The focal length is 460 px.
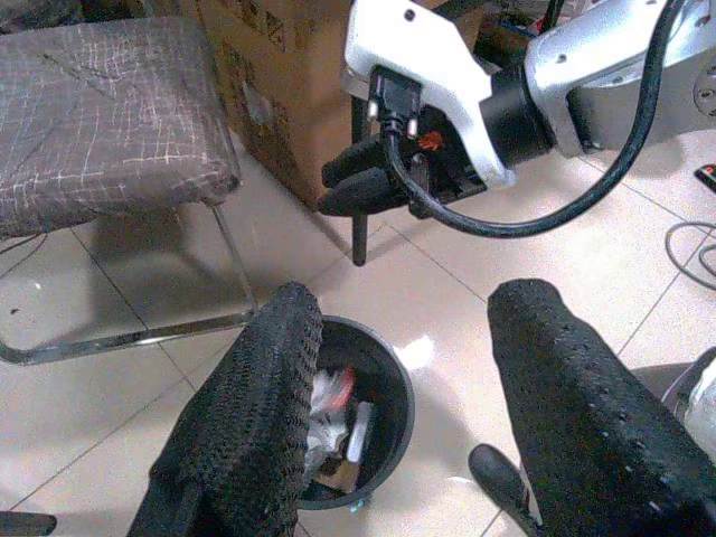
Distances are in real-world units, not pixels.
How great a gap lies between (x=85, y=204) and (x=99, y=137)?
0.310ft

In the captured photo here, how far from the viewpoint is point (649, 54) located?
170mm

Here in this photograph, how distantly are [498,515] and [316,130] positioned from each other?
737 mm

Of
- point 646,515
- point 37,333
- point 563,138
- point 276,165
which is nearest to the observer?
point 646,515

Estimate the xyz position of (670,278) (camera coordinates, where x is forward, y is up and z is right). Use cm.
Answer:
(101.4, -2.2, 68.9)

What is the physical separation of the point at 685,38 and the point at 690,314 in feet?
3.29

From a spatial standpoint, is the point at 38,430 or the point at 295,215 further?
the point at 295,215

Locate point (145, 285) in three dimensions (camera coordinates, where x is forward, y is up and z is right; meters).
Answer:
(0.922, -0.036, -0.437)

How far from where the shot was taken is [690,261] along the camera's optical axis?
1039 millimetres

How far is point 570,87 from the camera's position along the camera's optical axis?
7.58 inches

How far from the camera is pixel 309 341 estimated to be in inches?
3.48

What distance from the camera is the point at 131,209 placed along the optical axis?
1.879 ft

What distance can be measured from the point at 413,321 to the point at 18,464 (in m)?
0.72

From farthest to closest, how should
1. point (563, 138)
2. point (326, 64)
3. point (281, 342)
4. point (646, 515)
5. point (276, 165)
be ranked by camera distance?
point (276, 165) > point (326, 64) > point (563, 138) > point (281, 342) > point (646, 515)

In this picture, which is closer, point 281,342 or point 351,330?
point 281,342

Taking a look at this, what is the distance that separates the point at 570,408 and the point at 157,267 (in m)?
0.99

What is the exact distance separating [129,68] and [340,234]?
19.90 inches

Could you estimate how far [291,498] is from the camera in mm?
72

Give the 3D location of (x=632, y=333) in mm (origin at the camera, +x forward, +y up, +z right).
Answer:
(937, -136, 558)

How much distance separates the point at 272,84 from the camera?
856mm

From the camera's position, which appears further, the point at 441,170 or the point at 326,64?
the point at 326,64

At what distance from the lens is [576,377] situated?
6.8cm

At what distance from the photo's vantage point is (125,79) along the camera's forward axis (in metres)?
0.65
